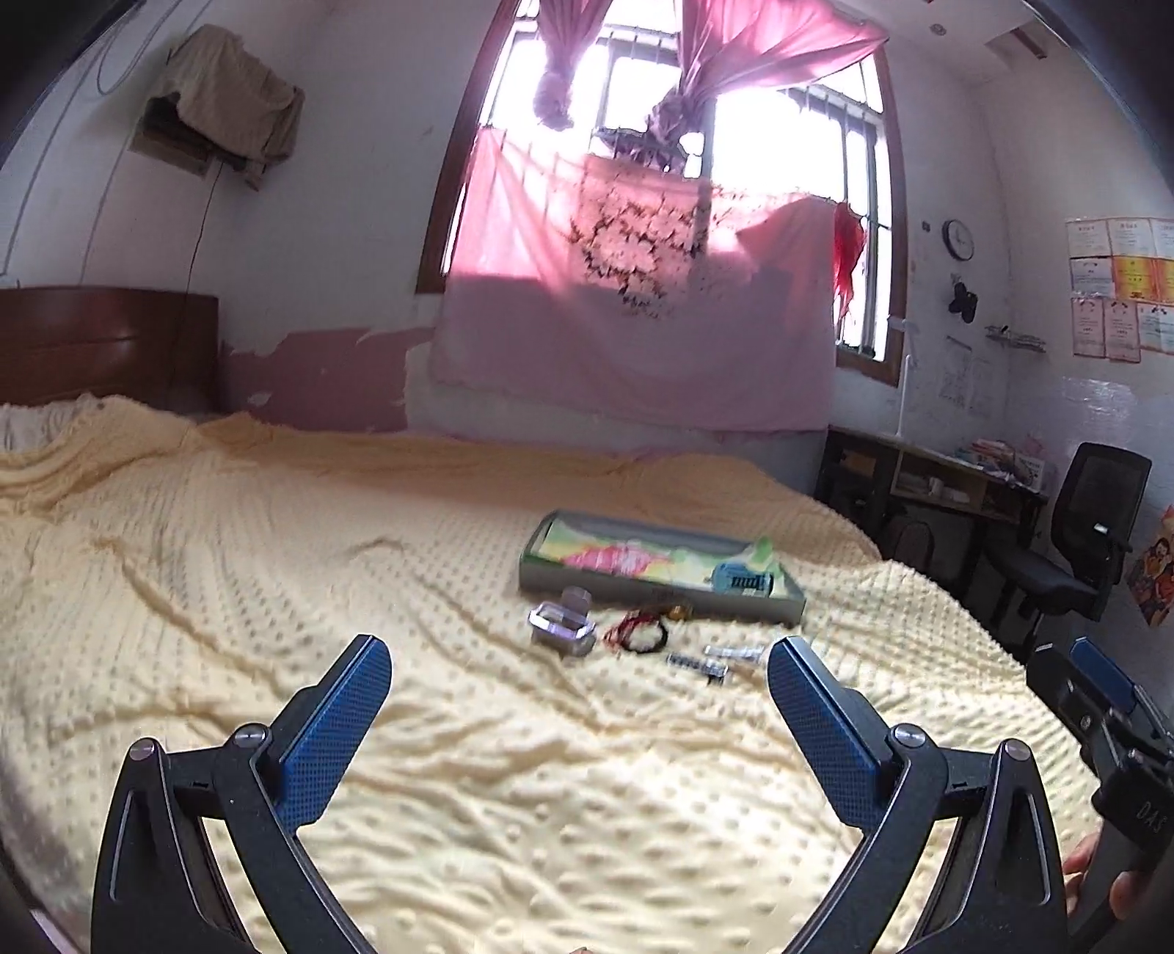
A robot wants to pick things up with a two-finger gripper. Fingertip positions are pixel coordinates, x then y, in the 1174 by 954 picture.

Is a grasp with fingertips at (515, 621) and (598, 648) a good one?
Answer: Yes

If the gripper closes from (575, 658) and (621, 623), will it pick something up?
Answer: No

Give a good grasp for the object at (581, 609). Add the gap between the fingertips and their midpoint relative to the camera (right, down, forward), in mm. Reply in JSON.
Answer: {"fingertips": [[531, 607], [603, 638]], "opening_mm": 83, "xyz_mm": [-14, 105, 419]}

